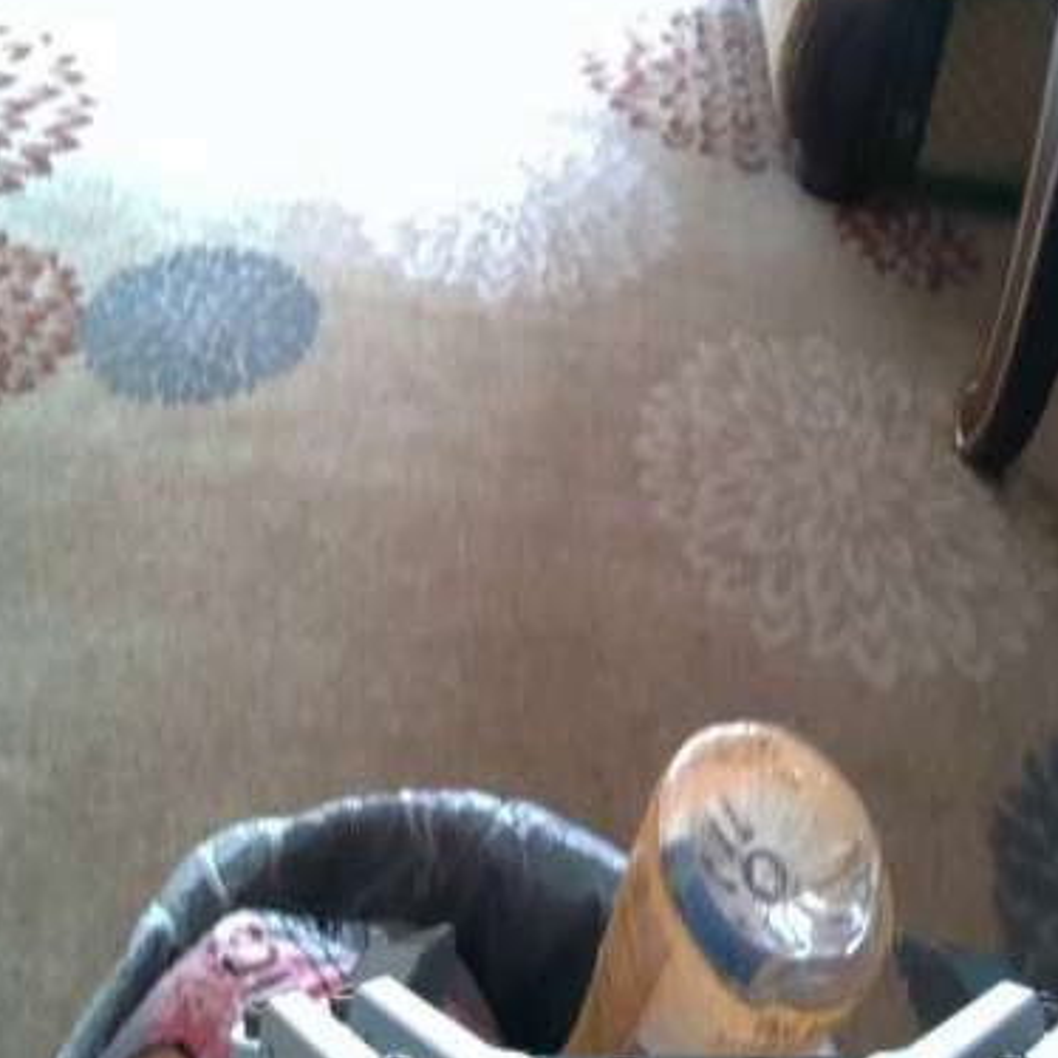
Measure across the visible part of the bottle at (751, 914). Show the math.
Physical span ≈ 5.9 cm
Edges: (627, 874), (883, 957)
Apparent span = √((883 - 627)² + (957 - 874)²) = 269 px
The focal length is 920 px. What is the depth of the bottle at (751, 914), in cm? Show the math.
Depth = focal length · physical span / apparent span = 920 · 5.9 / 269 = 20.2 cm
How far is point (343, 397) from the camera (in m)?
0.949
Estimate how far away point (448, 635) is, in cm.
77.5
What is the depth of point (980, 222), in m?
1.359
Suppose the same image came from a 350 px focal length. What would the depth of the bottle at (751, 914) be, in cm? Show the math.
Depth = focal length · physical span / apparent span = 350 · 5.9 / 269 = 7.7 cm
